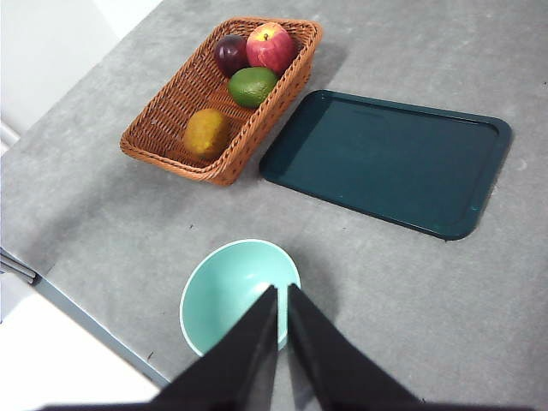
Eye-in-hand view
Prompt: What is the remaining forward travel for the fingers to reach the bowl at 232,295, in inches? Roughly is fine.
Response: 10

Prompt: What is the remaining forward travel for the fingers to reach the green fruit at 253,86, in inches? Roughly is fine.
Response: 18

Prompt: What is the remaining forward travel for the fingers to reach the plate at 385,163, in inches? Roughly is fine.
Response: 13

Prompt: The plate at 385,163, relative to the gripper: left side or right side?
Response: right

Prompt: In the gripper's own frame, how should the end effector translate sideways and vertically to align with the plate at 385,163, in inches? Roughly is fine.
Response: right 5, then down 2

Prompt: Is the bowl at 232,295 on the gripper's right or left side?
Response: left

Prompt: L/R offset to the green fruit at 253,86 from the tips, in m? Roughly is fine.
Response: left 0.04

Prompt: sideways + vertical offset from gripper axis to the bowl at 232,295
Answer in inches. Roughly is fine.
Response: left 2, then down 7

